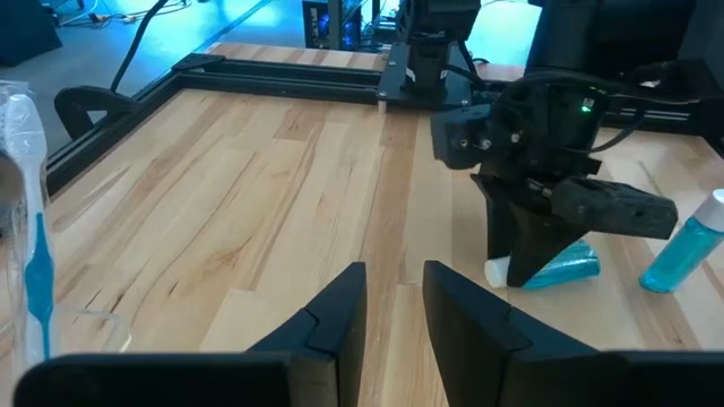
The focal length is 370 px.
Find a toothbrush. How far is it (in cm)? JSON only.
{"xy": [26, 147], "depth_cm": 15.4}
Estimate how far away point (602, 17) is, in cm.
20.0
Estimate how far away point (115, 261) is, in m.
0.309
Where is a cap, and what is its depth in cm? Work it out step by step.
Position in the image: (496, 266)
Edges: (497, 259), (497, 287)
Size in pixels = 287 - 259 = 28 px
Real size: about 2.3 cm
Distance from the camera = focal length * real size / size in pixels = 370 * 2.3 / 28 = 30.4 cm
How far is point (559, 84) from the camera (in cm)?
22.6
